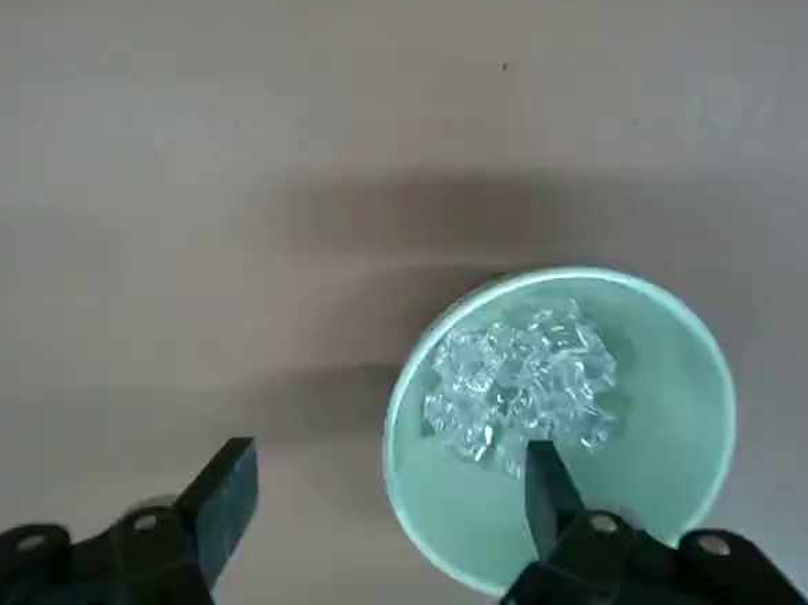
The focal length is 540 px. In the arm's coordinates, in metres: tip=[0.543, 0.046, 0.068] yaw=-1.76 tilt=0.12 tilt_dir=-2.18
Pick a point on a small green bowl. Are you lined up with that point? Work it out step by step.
Small green bowl: at (670, 411)
Going straight down, the gripper lands at: (392, 440)
Gap right in the picture ≈ 0.106 m
Gap up in the picture ≈ -0.008 m (measured in the arm's xy plane; from this camera angle, the point appears above the landing spot)
Picture right, in the arm's axes = (cos(yaw), sin(yaw)) = (cos(-1.76), sin(-1.76)) = (-0.188, -0.982)
Picture up, in the arm's axes = (-sin(yaw), cos(yaw)) = (0.982, -0.188)
Move = gap right × picture right + gap up × picture up = 0.106 × (-0.188, -0.982) + (-0.008) × (0.982, -0.188) = (-0.028, -0.103) m
Goal = tip + move = (0.543, 0.046) + (-0.028, -0.103) = (0.515, -0.057) m
Distance to move = √((-0.028)² + (-0.103)²) = 0.107 m
Lined up (within 0.02 m)? 0.107 ≥ 0.02, so no
